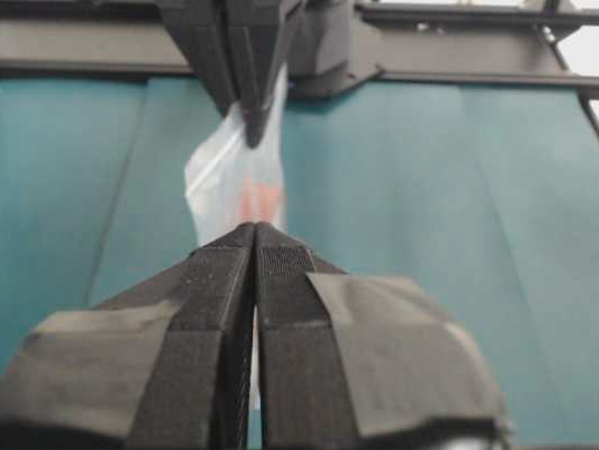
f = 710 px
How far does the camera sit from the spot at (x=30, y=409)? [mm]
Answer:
The camera is 66 mm from the spot at (x=30, y=409).
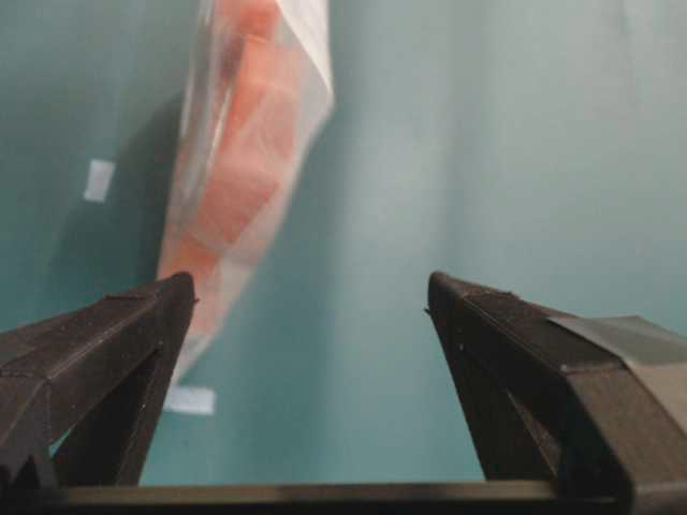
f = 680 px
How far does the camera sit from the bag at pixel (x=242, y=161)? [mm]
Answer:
The camera is 179 mm from the bag at pixel (x=242, y=161).
